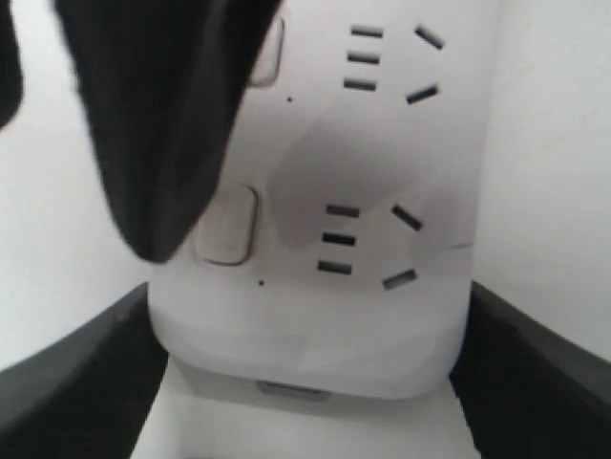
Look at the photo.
Between the spot at <313, 81> and the spot at <581, 217>, the one that comes first in depth is the spot at <313, 81>.
In camera coordinates, the spot at <409, 445> has a depth of 12 cm.
The distance from the camera to the spot at <328, 75> is 10 cm.
In this photo, of the spot at <487, 95> and the spot at <78, 112>, the more distant one is the spot at <78, 112>.
Looking through the camera, the spot at <38, 360> is about 8 cm away.
The vector from the spot at <409, 445> to the spot at <328, 75> has a length of 9 cm.
Measured point to point, the spot at <313, 81> and the spot at <487, 95> are 4 cm apart.
